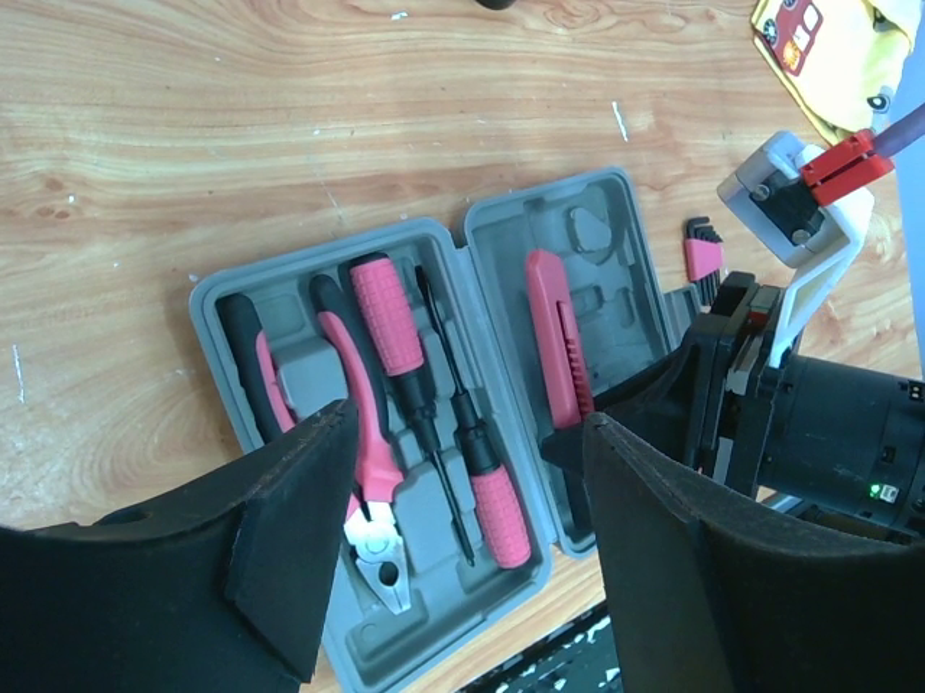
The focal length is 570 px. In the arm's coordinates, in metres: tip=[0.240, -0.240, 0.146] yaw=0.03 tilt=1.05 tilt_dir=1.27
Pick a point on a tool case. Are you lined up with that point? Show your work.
Tool case: at (625, 311)
Where the gripper would land if lowered vertically: (326, 409)
Error right in the image: about 0.180 m
Error up in the image: about 0.065 m
Image right, in the arm's axes = (cos(yaw), sin(yaw)) = (cos(0.03), sin(0.03)) = (1.000, 0.030)
Image up, in the arm's axes = (-sin(yaw), cos(yaw)) = (-0.030, 1.000)
Move = error right * image right + error up * image up = 0.180 * (1.000, 0.030) + 0.065 * (-0.030, 1.000) = (0.178, 0.070) m
Goal = tip + move = (0.240, -0.240) + (0.178, 0.070) = (0.418, -0.170) m
Length of the move = sqrt(0.178^2 + 0.070^2) = 0.191 m
Lined up (within 0.02 m)? 0.191 >= 0.02, so no
